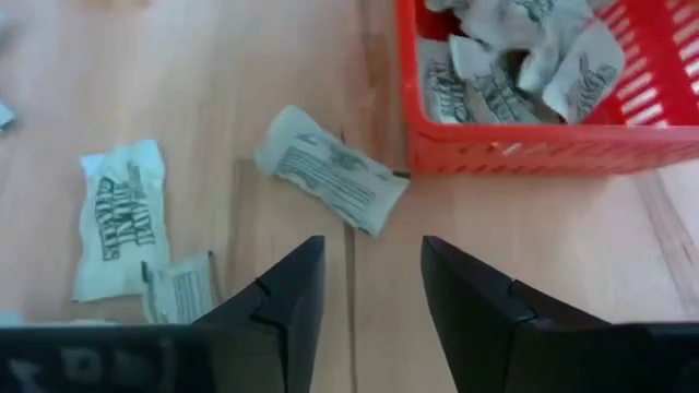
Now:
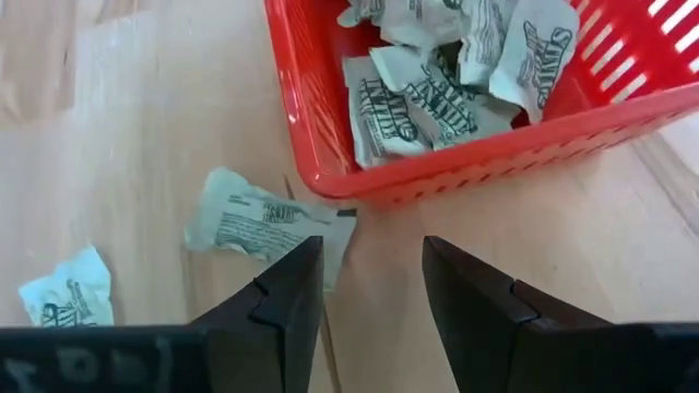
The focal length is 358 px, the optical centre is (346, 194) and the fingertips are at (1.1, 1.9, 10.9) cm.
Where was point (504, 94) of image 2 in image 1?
[553, 104]
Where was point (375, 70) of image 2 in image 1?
[448, 54]
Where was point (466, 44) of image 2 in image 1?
[532, 55]
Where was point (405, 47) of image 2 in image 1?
[479, 42]
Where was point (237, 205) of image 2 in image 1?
[304, 143]
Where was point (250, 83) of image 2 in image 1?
[327, 39]
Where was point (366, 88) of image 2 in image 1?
[435, 68]
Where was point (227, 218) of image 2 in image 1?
[293, 152]
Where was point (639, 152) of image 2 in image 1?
[640, 186]
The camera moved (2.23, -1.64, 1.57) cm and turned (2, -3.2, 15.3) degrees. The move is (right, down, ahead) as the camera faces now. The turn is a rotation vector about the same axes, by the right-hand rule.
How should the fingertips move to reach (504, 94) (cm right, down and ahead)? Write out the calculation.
Same point in image 1: (553, 104)
Lens distortion: small
With the camera's turn undone = (553, 104) rotated by (-2, 3.2, -15.3) degrees = (547, 59)
Parallax in x = 547 - 504 = 43 px
Pixels from centre = 547 - 346 = 201 px
Depth = (focal length * move right - pixels from centre * move ahead) / parallax = (358 * 2.23 - 201 * 1.57) / 43 = (798.34 - 315.57) / 43 = 482.77 / 43 = 11.2 cm
Right of the camera = (x - centre x) * depth / focal length = (504 - 346) * 11.2 / 358 = 4.9 cm
Down from the camera = (y - centre y) * depth / focal length = (94 - 194) * 11.2 / 358 = -3.1 cm
From the fingertips = (right, down, depth) - fingertips = (4.9, -3.1, 11.2) - (1.1, 1.9, 10.9) = (3.8, -5.0, 0.3) cm
Between the fingers? no
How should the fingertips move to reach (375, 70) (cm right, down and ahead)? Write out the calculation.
Same point in image 1: (448, 54)
Lens distortion: small
With the camera's turn undone = (448, 54) rotated by (-2, 3.2, -15.3) degrees = (429, 42)
Parallax in x = 429 - 375 = 54 px
Pixels from centre = 429 - 346 = 83 px
Depth = (focal length * move right - pixels from centre * move ahead) / parallax = (358 * 2.23 - 83 * 1.57) / 54 = (798.34 - 130.31) / 54 = 668.03 / 54 = 12.4 cm
Right of the camera = (x - centre x) * depth / focal length = (375 - 346) * 12.4 / 358 = 1.0 cm
Down from the camera = (y - centre y) * depth / focal length = (70 - 194) * 12.4 / 358 = -4.3 cm
From the fingertips = (right, down, depth) - fingertips = (1.0, -4.3, 12.4) - (1.1, 1.9, 10.9) = (-0.1, -6.2, 1.5) cm
Between the fingers? no
